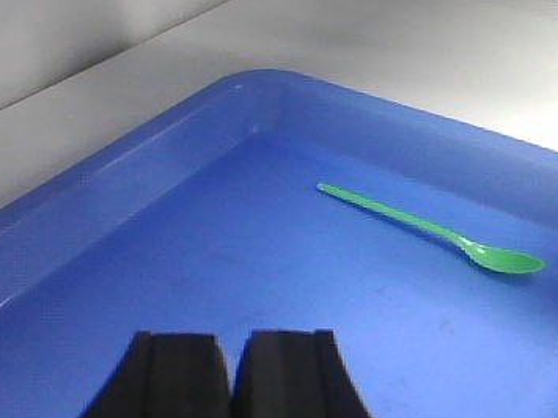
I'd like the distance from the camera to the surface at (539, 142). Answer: ~45.5 centimetres
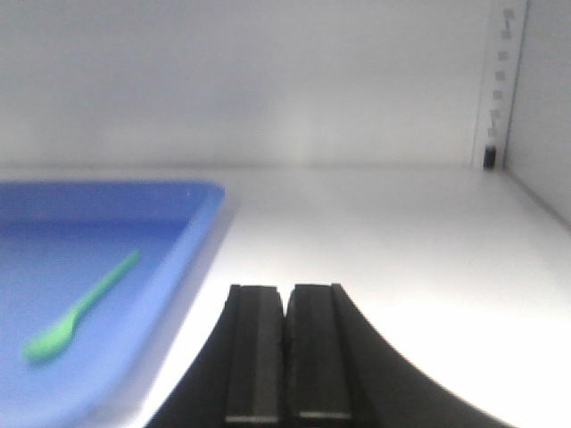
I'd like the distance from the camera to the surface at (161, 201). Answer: ~38.1 centimetres
